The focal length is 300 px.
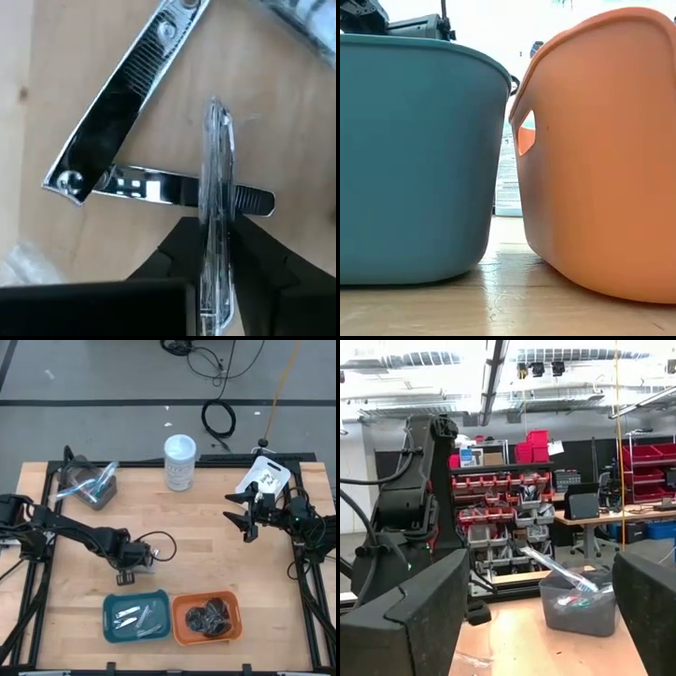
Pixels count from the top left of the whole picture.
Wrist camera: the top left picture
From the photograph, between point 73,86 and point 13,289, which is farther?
point 73,86

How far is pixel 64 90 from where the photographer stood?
0.11 meters

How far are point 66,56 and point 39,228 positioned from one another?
6.3 centimetres

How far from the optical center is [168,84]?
3.95 inches

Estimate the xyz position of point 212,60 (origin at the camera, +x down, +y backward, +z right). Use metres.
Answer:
(-0.035, -0.097, 0.014)

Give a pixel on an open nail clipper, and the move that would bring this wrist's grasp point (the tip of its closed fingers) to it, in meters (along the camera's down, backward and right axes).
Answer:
(132, 97), offset (-0.043, 0.010, -0.029)

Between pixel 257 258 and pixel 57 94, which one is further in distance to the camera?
pixel 57 94

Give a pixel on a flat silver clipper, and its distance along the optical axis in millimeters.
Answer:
[159, 188], 103 millimeters

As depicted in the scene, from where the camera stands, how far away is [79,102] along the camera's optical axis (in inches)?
4.18

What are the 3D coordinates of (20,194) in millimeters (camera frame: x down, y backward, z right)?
(10, -116, -55)

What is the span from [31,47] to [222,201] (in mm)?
83

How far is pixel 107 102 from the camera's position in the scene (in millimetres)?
98

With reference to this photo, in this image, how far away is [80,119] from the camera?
0.11 m

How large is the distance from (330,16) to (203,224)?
72 mm

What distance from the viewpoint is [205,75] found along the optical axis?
9.8 cm

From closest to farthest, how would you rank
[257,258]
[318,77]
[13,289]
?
[13,289] → [257,258] → [318,77]

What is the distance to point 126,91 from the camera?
0.321 feet

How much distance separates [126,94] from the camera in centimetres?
9.8

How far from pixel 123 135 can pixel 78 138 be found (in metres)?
0.01
